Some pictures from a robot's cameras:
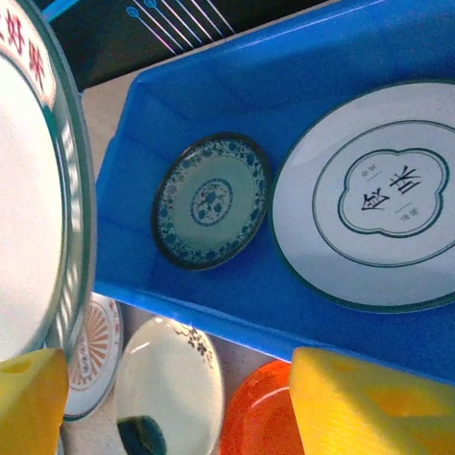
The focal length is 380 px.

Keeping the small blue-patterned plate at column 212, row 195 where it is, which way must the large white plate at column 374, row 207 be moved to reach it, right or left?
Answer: Left
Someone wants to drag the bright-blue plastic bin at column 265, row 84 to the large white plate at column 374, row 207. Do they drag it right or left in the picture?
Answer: Right
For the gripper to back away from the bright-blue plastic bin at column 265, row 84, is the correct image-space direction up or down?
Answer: Down
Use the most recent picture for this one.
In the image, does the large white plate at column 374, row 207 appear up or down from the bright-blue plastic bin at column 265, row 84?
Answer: Down
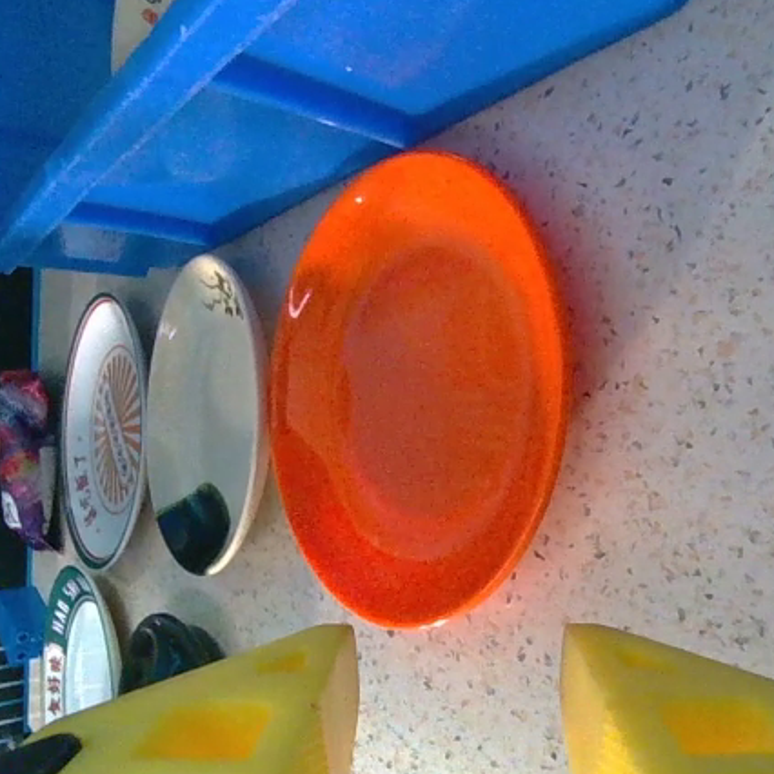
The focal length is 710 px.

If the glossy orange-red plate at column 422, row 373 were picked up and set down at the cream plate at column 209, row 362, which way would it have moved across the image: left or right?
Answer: Left
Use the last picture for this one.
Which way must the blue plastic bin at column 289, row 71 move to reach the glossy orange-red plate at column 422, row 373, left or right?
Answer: Right
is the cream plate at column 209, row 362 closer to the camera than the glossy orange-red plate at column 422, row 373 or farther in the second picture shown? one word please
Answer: Farther
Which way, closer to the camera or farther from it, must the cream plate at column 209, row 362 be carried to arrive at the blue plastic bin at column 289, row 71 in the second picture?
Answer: Closer
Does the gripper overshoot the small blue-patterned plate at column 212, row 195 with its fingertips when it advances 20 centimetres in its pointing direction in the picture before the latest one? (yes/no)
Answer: No
